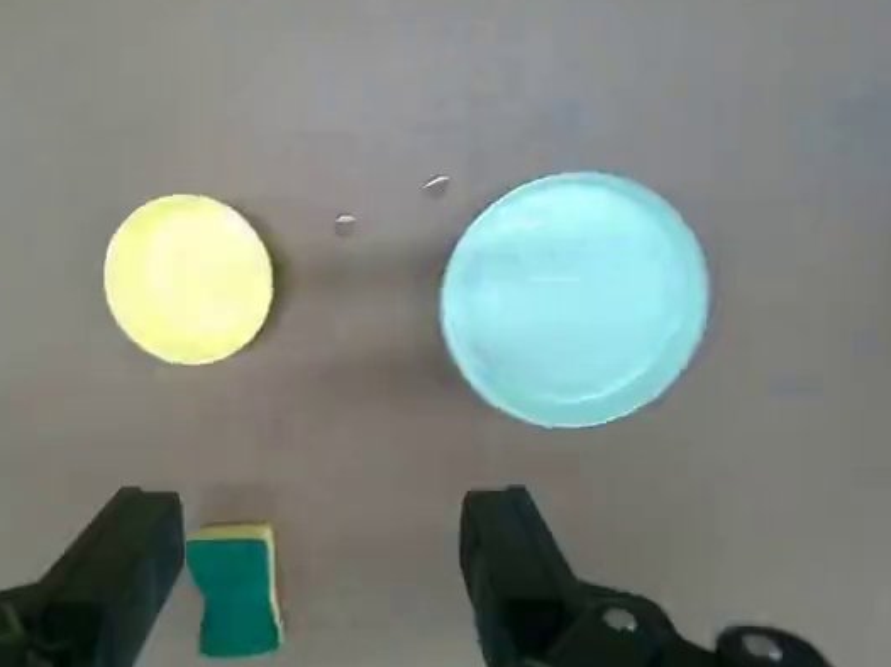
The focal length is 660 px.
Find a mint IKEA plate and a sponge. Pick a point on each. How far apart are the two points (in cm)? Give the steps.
Mint IKEA plate: pixel (575, 298), depth ≈ 47.6 cm
Sponge: pixel (237, 588), depth ≈ 51.6 cm
Gap in the image plane ≈ 34.2 cm
Depth gap = 51.6 - 47.6 = 4.0 cm
Straight-line distance = √(gap in the image plane² + depth gap²) = √(34.2² + 4.0²) = 34.4 cm
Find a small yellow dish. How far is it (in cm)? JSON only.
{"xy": [188, 278], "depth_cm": 49.2}
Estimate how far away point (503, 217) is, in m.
0.467
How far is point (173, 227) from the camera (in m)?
0.483
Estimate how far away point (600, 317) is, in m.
0.477
